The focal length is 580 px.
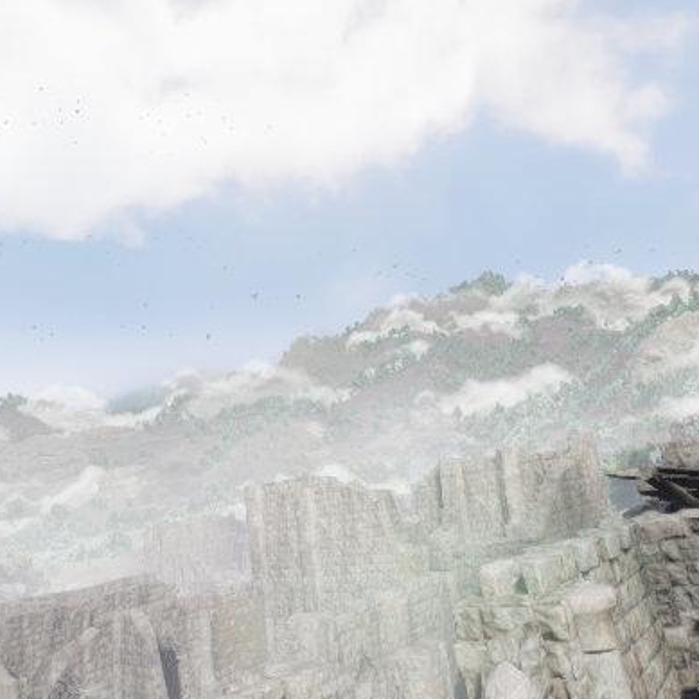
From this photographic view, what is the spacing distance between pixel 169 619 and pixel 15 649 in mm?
7383

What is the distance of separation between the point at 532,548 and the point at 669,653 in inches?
175

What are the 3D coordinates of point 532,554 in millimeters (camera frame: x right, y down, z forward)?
(2511, 2846, 7631)

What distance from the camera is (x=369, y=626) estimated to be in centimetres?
2364

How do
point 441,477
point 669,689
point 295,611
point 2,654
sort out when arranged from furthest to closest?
1. point 441,477
2. point 295,611
3. point 2,654
4. point 669,689

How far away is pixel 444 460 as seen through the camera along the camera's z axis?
39.3 metres

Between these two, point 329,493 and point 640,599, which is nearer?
point 640,599

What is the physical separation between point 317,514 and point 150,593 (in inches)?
453

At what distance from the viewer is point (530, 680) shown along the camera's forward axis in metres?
5.69

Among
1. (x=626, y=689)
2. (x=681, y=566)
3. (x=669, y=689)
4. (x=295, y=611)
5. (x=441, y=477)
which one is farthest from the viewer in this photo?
(x=441, y=477)

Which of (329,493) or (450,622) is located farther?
(329,493)

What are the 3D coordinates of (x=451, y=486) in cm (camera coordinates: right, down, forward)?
(713, 966, 3875)

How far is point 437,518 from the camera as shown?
4032 centimetres

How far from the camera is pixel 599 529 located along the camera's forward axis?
9585 mm

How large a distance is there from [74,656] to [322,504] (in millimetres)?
14502

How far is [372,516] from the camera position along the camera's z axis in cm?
3250

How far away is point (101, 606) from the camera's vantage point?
3373cm

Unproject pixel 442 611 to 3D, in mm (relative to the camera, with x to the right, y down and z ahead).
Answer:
(4639, 12994, 27548)

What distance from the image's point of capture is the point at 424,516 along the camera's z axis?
135 feet

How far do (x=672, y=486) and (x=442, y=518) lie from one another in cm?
2739

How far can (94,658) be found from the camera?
28982 millimetres

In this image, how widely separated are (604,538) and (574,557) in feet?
5.10
